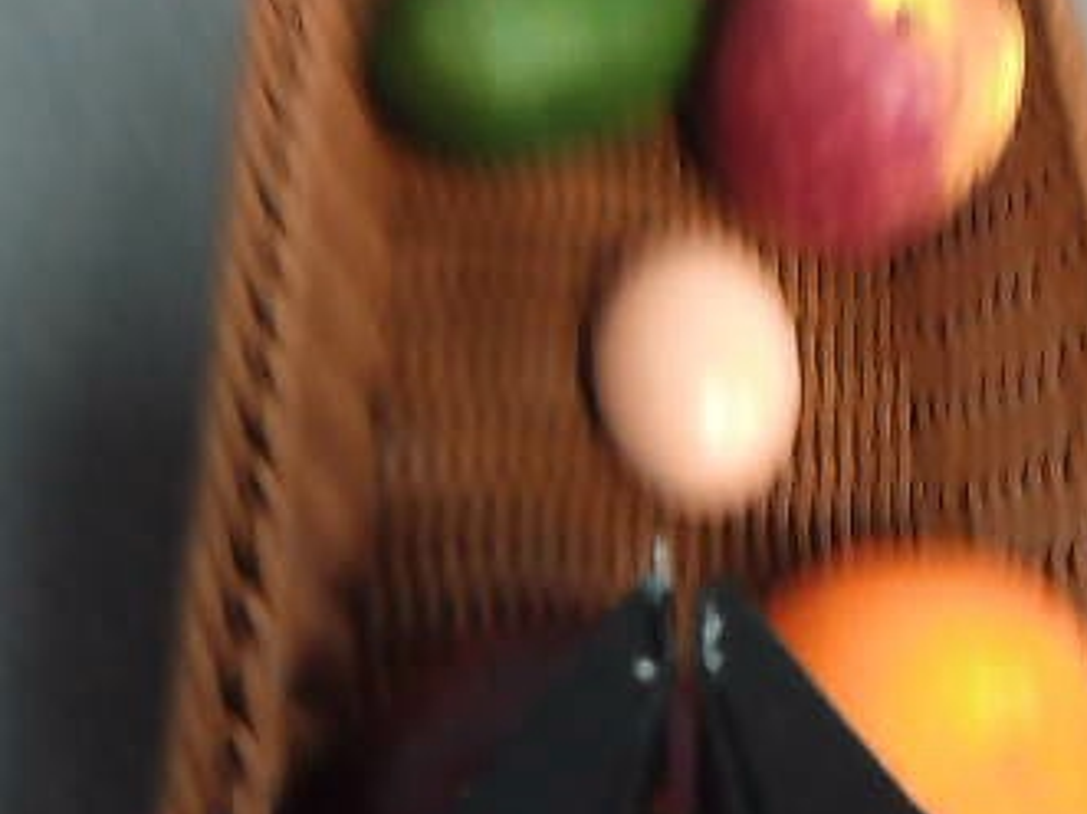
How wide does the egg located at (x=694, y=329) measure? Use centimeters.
4.3 centimeters.
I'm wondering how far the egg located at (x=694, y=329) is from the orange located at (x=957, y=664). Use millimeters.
85 millimeters.
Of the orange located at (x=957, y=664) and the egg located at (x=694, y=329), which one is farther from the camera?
The egg.
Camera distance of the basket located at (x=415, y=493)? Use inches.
11.9 inches.
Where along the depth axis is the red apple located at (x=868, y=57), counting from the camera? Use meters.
0.315 meters.
